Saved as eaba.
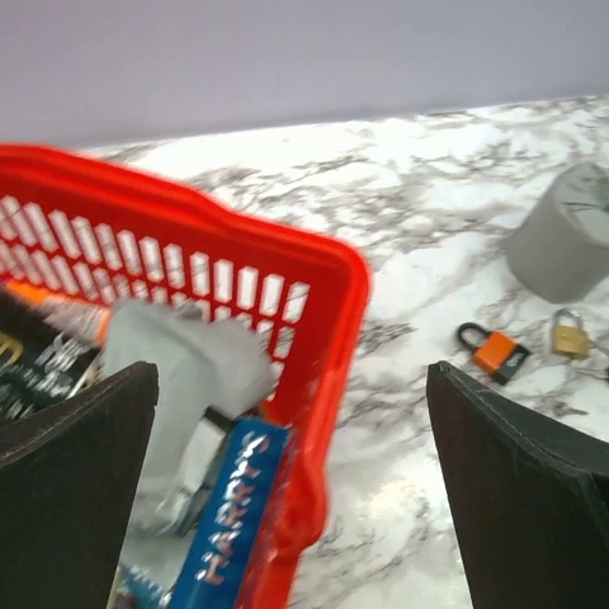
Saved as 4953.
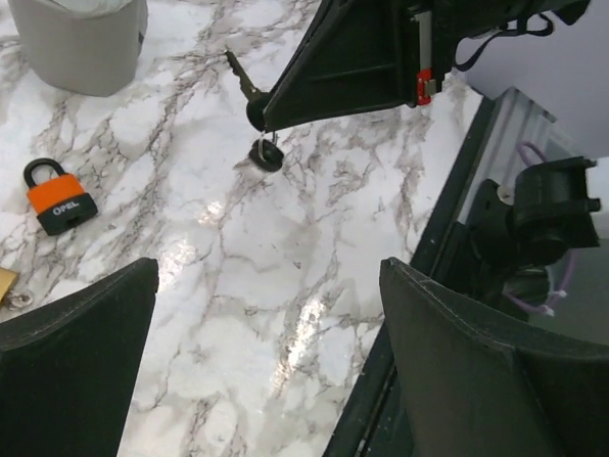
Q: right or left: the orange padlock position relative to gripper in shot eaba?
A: right
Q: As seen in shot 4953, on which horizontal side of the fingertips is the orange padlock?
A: left
